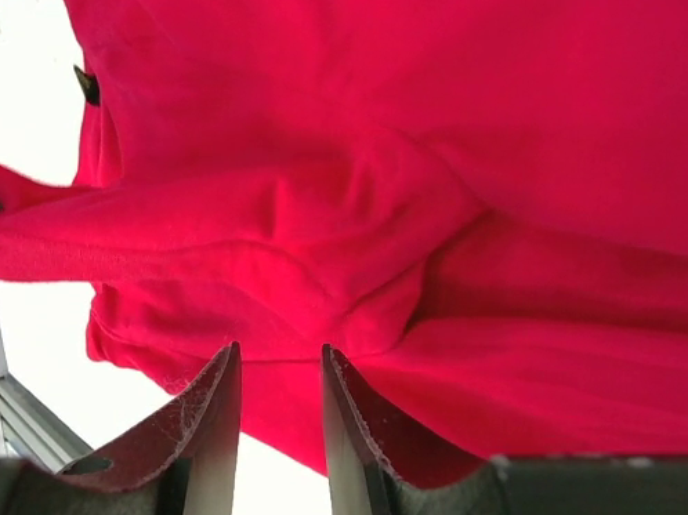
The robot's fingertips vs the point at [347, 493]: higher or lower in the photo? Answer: higher
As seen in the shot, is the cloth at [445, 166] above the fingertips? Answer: yes
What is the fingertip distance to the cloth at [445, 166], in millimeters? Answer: 68 mm
